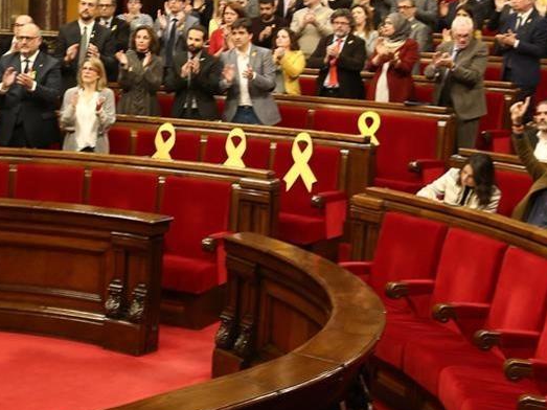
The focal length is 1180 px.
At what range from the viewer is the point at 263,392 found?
9.38 ft

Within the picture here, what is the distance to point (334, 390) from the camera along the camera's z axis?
3206 mm

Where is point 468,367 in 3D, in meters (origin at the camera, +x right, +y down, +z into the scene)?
(0.73, 0.61, 4.61)

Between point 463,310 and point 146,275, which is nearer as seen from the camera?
point 463,310

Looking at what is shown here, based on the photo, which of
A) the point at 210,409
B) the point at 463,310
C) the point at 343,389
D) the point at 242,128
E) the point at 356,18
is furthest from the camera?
the point at 356,18

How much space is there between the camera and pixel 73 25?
833 centimetres

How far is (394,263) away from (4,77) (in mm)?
2781

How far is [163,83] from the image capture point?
8.46 metres

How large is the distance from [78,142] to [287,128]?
1.68 meters

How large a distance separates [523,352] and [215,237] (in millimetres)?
1756

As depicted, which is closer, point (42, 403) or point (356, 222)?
point (42, 403)

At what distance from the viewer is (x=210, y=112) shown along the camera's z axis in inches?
324

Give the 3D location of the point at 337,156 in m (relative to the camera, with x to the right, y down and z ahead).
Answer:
(0.38, -0.30, 7.28)

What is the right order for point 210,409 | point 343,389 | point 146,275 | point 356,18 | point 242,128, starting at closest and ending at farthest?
1. point 210,409
2. point 343,389
3. point 146,275
4. point 242,128
5. point 356,18

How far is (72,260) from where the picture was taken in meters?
5.73

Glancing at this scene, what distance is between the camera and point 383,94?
908cm

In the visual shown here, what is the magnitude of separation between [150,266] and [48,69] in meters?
2.03

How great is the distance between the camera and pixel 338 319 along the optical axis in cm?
374

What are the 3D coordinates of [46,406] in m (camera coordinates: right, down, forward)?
(-0.91, 0.81, 4.72)

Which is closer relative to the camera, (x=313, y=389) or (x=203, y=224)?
(x=313, y=389)

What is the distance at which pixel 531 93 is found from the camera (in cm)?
915

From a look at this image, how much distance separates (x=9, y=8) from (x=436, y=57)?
3.74 meters

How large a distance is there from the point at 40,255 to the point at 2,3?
473 cm
